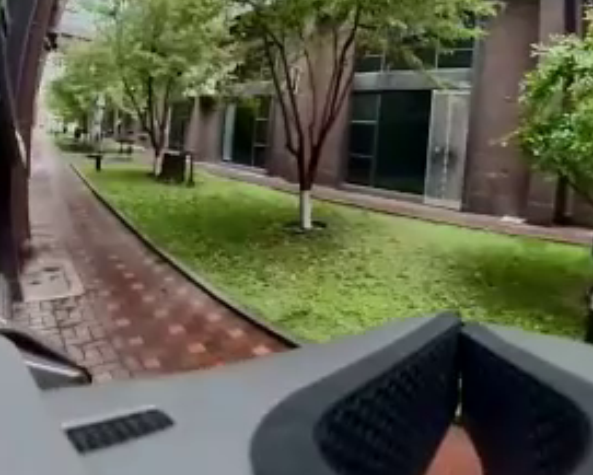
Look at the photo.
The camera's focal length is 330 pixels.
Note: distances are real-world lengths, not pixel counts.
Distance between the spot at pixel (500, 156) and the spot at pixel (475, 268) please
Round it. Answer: Between the spot at pixel (500, 156) and the spot at pixel (475, 268), the distance is 11 feet.
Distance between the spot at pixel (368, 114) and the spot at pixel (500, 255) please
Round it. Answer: Between the spot at pixel (368, 114) and the spot at pixel (500, 255), the distance is 18 feet.
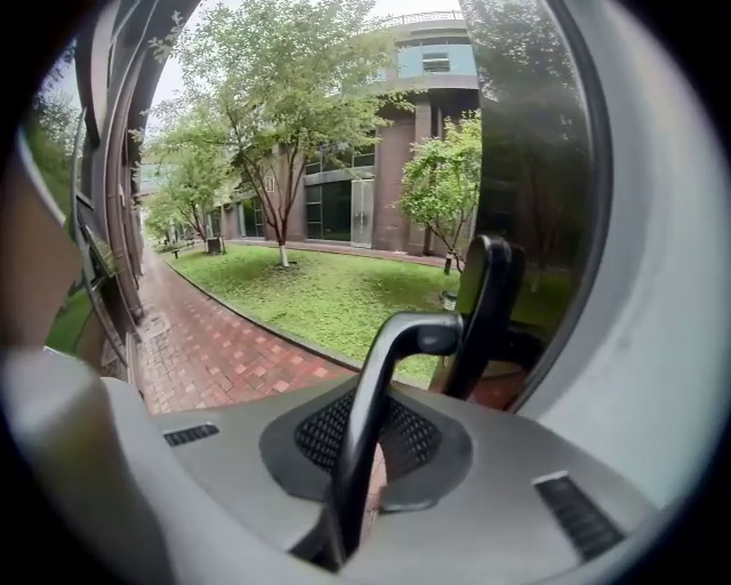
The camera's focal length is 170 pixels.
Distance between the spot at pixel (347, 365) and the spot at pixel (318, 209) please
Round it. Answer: Between the spot at pixel (347, 365) and the spot at pixel (318, 209), the distance is 23 feet.
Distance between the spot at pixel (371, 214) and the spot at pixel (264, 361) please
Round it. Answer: Between the spot at pixel (371, 214) and the spot at pixel (264, 361), the distance is 19 feet.
